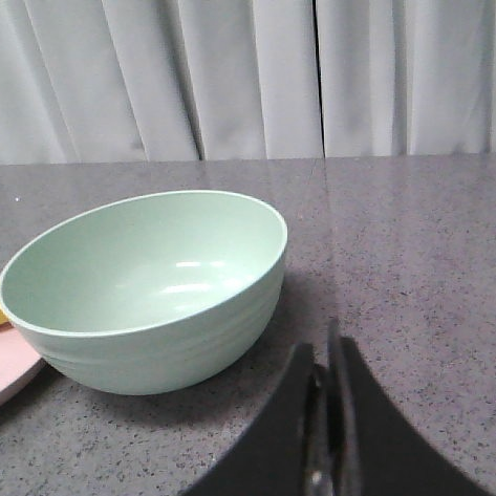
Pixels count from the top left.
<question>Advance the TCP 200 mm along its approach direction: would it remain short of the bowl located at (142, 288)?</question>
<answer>yes</answer>
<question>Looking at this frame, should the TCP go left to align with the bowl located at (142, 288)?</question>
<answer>yes</answer>
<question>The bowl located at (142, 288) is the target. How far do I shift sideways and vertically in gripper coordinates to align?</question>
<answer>left by 159 mm, down by 131 mm</answer>
